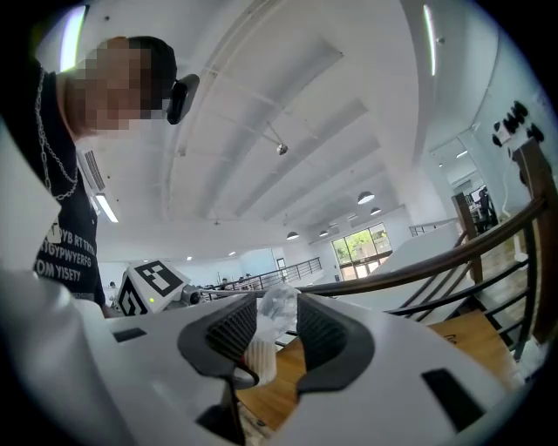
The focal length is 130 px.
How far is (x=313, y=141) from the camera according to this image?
279.1cm

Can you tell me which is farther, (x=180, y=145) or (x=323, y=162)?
(x=323, y=162)

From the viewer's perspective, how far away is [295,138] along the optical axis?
102.20 inches

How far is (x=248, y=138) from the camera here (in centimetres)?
225.4

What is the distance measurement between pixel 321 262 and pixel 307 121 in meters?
5.531

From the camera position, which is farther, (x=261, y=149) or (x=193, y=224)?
(x=193, y=224)

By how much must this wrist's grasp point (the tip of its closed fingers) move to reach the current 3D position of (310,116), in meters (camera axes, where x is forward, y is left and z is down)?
(2.014, -0.640, -2.273)

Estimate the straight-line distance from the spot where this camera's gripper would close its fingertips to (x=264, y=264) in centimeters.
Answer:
573.9

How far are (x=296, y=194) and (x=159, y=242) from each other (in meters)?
5.102

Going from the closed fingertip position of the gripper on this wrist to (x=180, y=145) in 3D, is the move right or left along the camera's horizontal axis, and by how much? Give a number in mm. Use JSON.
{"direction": "left", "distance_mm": 1662}

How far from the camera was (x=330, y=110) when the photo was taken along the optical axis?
2025mm

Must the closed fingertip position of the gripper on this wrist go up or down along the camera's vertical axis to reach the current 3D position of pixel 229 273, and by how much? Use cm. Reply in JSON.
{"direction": "down", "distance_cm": 202.3}

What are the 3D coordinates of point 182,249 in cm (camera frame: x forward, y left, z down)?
(387.1, 327.3, 74.2)

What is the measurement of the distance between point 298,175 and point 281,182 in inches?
22.98

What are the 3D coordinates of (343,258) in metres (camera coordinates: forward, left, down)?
(6.033, -3.206, 1.510)

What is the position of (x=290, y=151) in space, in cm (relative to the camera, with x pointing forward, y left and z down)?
(270.6, -26.5, -172.4)

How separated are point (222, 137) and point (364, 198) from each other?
3.689 m

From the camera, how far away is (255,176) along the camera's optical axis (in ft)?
11.551

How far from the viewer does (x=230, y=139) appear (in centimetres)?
217.1

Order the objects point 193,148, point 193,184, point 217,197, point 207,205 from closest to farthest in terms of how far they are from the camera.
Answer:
point 193,148
point 193,184
point 217,197
point 207,205

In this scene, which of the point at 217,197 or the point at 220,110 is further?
the point at 217,197

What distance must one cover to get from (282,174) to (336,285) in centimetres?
337.6

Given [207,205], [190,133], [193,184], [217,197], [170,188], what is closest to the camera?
[190,133]

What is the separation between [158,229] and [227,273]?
132.07 inches

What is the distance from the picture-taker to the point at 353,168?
380.6cm

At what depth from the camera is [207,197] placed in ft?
11.907

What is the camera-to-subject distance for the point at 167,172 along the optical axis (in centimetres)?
202.2
